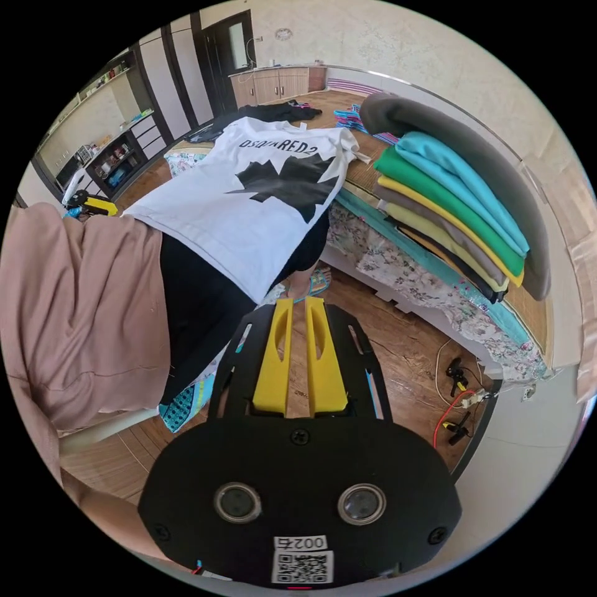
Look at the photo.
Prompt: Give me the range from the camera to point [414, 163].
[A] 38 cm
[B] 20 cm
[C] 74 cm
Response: B

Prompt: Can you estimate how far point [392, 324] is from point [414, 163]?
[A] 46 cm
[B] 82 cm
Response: B

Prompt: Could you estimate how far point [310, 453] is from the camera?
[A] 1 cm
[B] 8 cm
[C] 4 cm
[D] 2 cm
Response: C

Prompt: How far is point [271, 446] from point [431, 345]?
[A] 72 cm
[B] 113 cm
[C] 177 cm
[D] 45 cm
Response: B

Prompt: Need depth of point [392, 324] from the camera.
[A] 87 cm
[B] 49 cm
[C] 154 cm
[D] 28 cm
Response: A

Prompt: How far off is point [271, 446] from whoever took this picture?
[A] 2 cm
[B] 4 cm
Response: B

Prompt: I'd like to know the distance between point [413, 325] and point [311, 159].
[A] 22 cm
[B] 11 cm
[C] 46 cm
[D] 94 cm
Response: D

